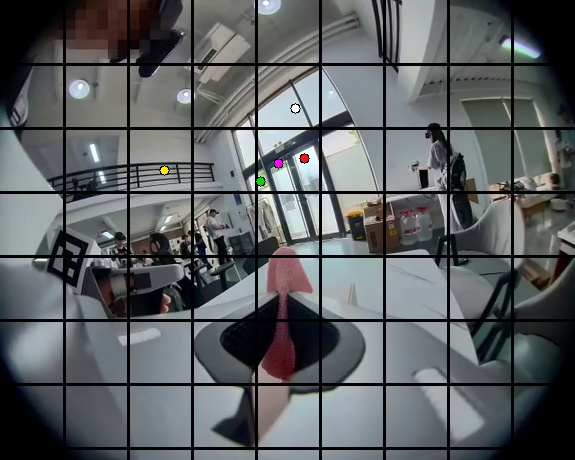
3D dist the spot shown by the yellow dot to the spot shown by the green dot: 3.0 metres
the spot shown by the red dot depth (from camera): 3.0 metres
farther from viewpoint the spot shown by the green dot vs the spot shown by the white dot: the spot shown by the green dot
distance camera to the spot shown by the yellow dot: 3.1 metres
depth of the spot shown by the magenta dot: 3.4 metres
